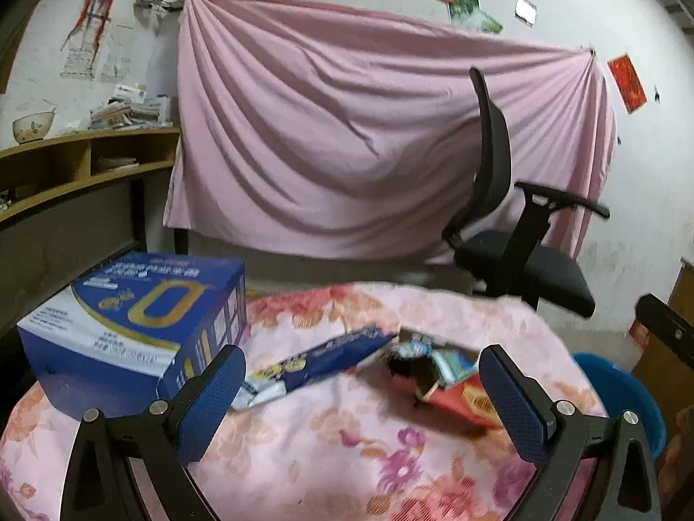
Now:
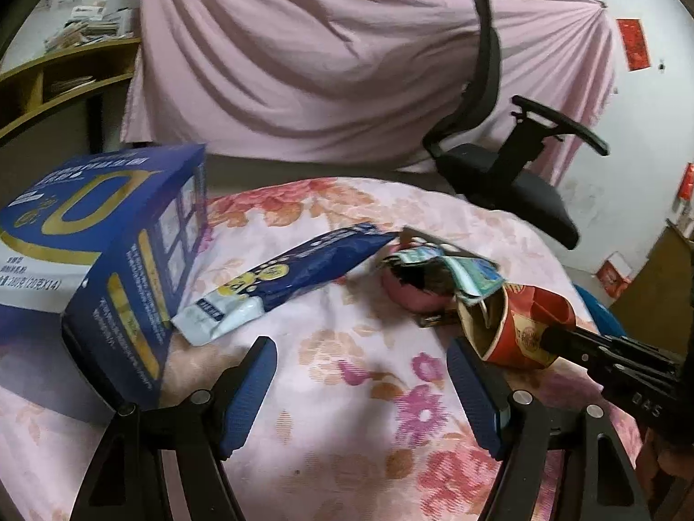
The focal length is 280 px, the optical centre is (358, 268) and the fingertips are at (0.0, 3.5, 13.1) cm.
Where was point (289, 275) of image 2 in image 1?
[306, 367]
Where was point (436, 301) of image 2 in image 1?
[421, 388]
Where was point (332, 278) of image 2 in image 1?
[340, 370]
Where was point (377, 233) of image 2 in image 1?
[380, 336]
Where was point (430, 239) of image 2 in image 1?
[424, 336]
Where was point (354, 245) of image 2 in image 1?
[359, 345]
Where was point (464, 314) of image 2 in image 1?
[441, 398]
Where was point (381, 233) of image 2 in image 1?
[383, 335]
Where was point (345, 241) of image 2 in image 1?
[351, 343]
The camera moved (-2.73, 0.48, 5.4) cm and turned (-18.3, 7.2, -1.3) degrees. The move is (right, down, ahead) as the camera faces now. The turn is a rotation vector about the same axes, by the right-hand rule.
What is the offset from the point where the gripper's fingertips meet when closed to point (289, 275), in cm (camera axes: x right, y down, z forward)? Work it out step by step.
Same point in image 1: (306, 367)
Lens distortion: too large to triangulate
Depth by eye: about 14.4 cm
Right of the camera: about -3.7 cm
Down from the camera: about 0.4 cm
From the fingertips = (right, down, depth) - fingertips = (-3.7, 0.4, 14.4) - (0.0, 3.5, 13.1) = (-3.7, -3.1, 1.3) cm
Between the fingers? no
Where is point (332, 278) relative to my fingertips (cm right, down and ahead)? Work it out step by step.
Same point in image 1: (340, 370)
Lens distortion: small
Corrected for the turn = (340, 370) rotated by (18.3, -7.2, 1.3) degrees = (305, 276)
Disparity in x = 305 - 332 = -27 px
Pixels from centre = 305 - 358 = -53 px
Depth = (focal length * move right - pixels from centre * move ahead) / disparity = (280 * (-2.73) - (-53) * 5.4) / (-27) = (-764.4 - (-286.2)) / (-27) = -478.2 / (-27) = 17.7 cm
Right of the camera = (x - centre x) * depth / focal length = (332 - 358) * 17.7 / 280 = -1.6 cm
Down from the camera = (y - centre y) * depth / focal length = (278 - 268) * 17.7 / 280 = 0.6 cm
From the fingertips = (right, down, depth) - fingertips = (-1.6, 0.6, 17.7) - (0.0, 3.5, 13.1) = (-1.6, -2.9, 4.6) cm
Between the fingers? no
